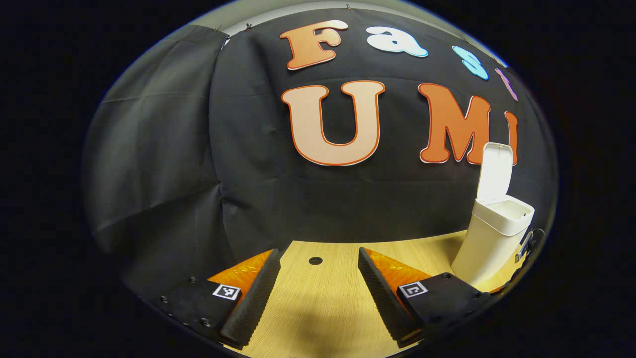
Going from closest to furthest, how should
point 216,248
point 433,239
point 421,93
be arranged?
point 421,93 → point 216,248 → point 433,239

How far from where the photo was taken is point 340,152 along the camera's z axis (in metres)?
0.48

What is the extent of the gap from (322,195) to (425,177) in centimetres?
36.9

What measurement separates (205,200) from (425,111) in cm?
74.7

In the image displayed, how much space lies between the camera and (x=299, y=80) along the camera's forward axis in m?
0.41

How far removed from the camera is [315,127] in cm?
46.4

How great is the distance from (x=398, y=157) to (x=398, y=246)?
43.1cm

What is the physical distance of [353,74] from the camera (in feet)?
1.24

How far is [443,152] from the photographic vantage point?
39.9cm

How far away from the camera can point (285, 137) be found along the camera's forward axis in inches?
20.01

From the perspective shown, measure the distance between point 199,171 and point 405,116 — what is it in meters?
0.64

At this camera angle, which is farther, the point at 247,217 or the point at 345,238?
the point at 345,238

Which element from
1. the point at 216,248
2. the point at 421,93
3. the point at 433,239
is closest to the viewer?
the point at 421,93

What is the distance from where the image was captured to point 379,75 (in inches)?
14.14

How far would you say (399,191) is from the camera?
491mm

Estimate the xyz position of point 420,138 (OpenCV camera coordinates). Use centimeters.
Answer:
(32.2, -14.9, 40.7)

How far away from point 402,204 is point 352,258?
309mm

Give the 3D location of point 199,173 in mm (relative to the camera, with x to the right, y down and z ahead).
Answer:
(-341, -24, 370)

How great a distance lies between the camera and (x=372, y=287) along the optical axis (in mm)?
88

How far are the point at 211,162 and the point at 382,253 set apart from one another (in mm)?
731

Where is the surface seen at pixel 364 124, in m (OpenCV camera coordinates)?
(0.141, -0.188, 0.430)

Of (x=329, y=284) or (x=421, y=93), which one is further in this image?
(x=329, y=284)
